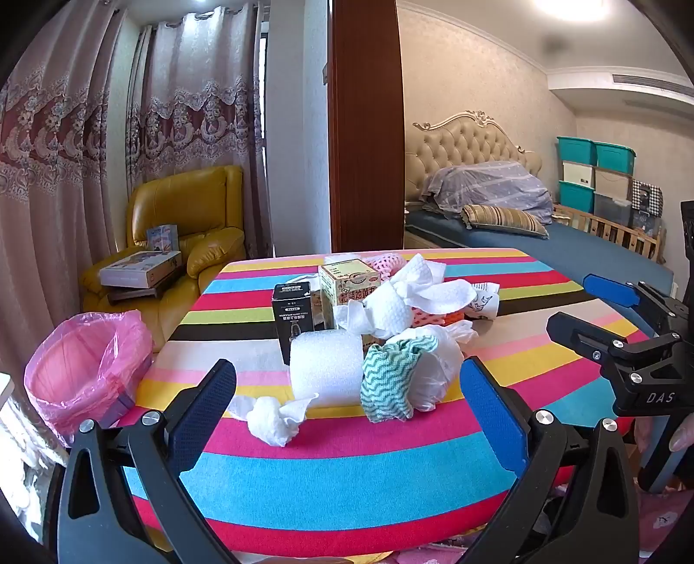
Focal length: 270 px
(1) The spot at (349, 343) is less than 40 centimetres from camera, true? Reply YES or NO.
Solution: YES
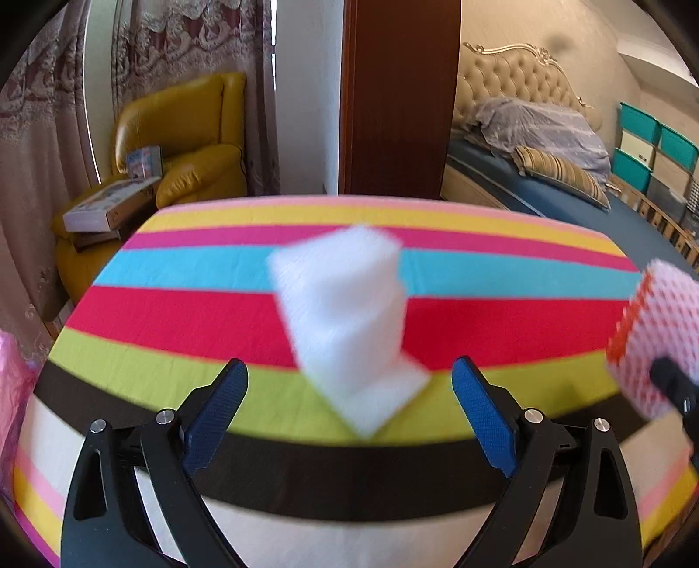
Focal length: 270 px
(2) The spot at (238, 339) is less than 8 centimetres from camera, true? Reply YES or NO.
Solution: NO
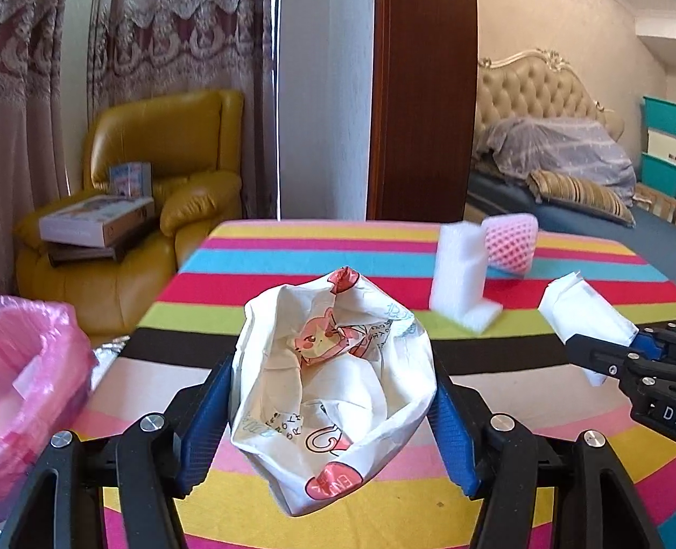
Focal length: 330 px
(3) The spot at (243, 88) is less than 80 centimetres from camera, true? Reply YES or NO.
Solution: NO
